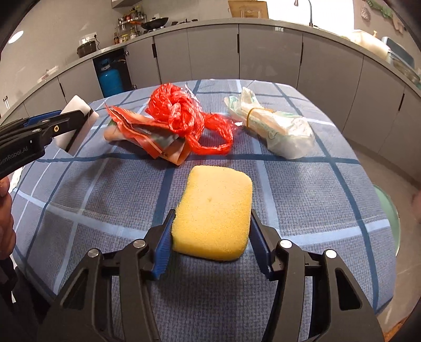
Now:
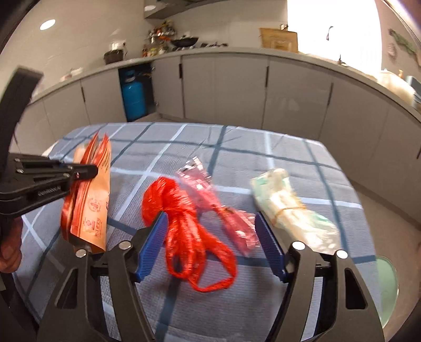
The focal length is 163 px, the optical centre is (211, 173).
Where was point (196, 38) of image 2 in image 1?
[166, 18]
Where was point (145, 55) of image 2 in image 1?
[117, 42]
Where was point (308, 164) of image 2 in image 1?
[278, 97]
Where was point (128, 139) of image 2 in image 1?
[114, 105]
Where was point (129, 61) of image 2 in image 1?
[103, 50]
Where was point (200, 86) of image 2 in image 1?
[174, 62]
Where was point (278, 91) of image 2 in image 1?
[251, 55]
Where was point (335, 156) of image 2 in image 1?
hidden
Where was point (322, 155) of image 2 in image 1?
[292, 92]
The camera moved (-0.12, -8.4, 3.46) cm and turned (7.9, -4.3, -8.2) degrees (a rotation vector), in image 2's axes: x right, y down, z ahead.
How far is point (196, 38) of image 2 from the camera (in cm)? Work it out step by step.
Match in image 1: (166, 18)
Lens distortion: too large to triangulate
Depth ~ 130.7 cm
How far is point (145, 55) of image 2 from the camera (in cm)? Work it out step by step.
Match in image 1: (117, 42)
Lens distortion: too large to triangulate
Depth ~ 163.4 cm
